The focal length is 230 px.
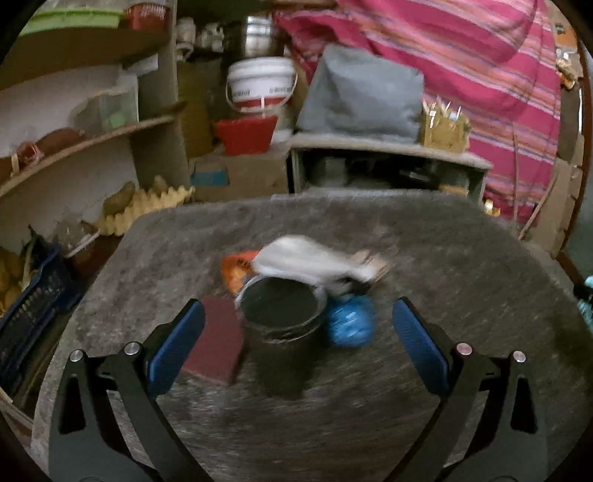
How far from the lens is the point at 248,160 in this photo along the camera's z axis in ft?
2.163

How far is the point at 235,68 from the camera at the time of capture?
2.363 ft

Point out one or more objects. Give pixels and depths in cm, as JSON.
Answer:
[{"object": "dark round tin can", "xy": [282, 316], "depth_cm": 13.4}, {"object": "shaggy grey rug", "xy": [446, 282], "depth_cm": 22.8}]

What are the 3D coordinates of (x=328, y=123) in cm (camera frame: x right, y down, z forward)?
(12.9, -46.9, 83.1)

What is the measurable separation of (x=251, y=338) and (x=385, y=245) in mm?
232

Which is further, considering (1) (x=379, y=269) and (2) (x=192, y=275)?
(2) (x=192, y=275)

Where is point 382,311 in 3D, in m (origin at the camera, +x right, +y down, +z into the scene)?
(0.085, 0.070, 0.209)

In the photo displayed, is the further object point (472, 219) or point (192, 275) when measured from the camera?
point (472, 219)

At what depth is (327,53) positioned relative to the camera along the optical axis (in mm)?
649

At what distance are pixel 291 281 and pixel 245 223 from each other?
21.2 cm

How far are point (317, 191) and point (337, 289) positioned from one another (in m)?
0.727

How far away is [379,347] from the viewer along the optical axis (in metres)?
0.177

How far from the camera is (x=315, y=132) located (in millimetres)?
867

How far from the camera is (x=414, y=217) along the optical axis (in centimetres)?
35.4

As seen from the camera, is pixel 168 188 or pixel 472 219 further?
pixel 168 188

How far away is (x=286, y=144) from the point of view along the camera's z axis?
726 mm

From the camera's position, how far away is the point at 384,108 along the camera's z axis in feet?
2.186

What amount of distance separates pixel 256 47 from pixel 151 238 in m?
0.851
